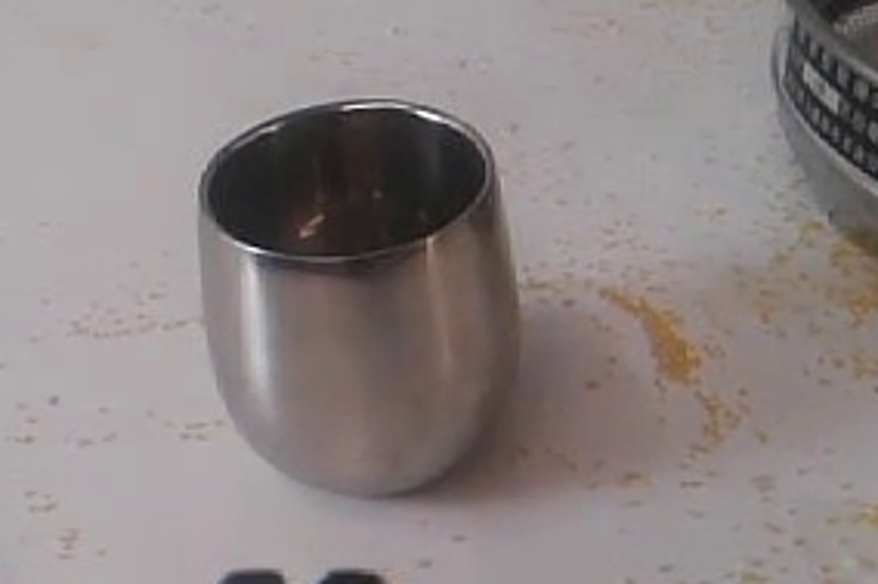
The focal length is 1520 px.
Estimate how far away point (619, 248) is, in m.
0.424
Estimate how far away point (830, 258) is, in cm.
40.9
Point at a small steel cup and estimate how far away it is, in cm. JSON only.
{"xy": [341, 347], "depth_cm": 31.6}
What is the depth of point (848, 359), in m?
0.375
